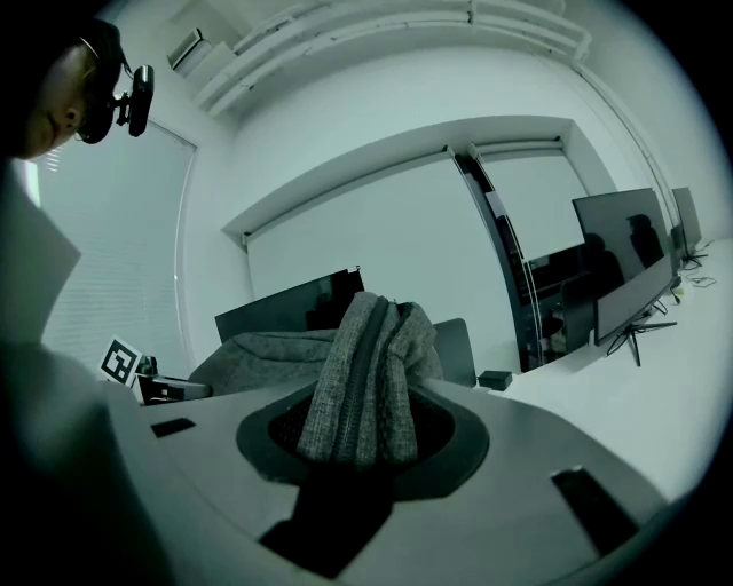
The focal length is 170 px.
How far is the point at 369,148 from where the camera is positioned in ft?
2.04

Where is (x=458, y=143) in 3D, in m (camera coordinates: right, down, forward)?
(0.452, -0.723, 0.632)

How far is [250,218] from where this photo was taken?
834mm

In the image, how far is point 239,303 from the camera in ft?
2.87

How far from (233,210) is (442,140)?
3.811 ft

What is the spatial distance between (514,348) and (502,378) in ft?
1.08

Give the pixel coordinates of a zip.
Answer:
[354,396]

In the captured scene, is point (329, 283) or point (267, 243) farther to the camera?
point (267, 243)

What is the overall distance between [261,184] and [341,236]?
0.53 meters

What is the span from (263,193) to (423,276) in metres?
0.87

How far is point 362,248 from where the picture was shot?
752mm

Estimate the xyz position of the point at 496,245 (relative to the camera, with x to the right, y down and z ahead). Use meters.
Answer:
(0.565, -0.199, 0.635)

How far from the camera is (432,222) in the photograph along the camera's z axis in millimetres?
676

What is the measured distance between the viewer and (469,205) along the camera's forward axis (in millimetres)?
636

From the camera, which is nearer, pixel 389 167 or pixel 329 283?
pixel 329 283

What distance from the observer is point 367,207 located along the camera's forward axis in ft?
2.47

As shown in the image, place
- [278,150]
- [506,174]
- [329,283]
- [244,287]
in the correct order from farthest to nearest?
[244,287], [278,150], [506,174], [329,283]

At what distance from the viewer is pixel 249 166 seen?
2.616 ft
